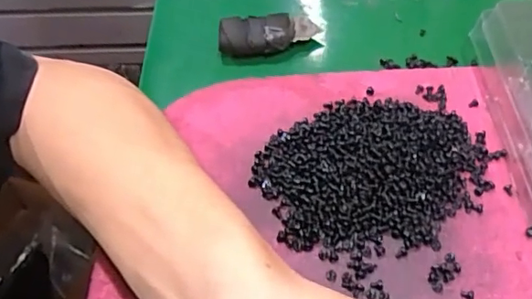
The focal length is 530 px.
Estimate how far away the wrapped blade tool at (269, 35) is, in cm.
38.3
